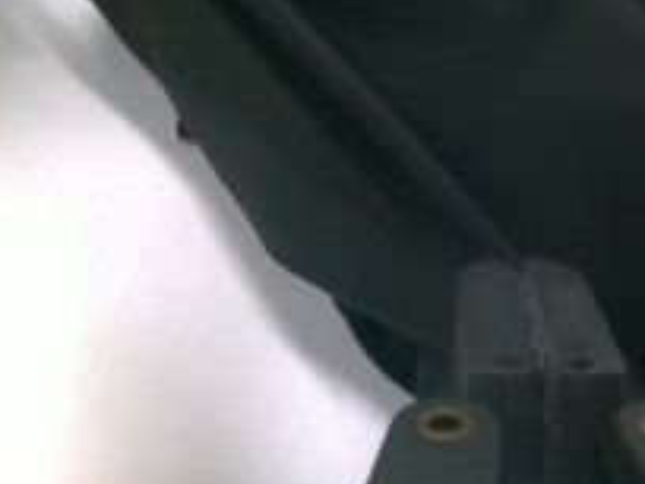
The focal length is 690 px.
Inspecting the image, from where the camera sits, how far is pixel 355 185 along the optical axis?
159mm

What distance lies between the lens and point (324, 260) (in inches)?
6.35

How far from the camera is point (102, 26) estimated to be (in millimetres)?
317

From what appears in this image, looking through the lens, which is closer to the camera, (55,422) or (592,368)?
(592,368)

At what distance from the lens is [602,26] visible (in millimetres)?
183

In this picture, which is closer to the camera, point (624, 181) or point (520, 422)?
point (520, 422)

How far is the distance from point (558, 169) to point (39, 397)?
0.471 feet

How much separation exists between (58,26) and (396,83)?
20.0cm

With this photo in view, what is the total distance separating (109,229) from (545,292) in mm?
164

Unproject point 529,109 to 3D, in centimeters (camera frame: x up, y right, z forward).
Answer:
(3.5, 5.4, 17.3)

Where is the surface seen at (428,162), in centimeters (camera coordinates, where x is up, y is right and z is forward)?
(1.7, 2.3, 14.9)

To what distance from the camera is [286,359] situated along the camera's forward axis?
0.17m

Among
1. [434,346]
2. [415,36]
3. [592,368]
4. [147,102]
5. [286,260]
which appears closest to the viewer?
[592,368]

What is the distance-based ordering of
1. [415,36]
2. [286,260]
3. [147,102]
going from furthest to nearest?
[147,102]
[415,36]
[286,260]

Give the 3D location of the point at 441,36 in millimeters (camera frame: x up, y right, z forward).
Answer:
(58, 34, 193)

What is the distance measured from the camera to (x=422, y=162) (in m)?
0.15

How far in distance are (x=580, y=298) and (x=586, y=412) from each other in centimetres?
2.2

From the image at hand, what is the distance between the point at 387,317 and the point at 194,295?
0.224 ft

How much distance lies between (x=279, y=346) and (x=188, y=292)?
0.117 feet

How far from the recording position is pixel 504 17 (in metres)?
0.19

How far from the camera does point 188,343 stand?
0.611 feet

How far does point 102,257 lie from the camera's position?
219 mm

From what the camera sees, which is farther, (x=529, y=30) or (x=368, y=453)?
(x=529, y=30)
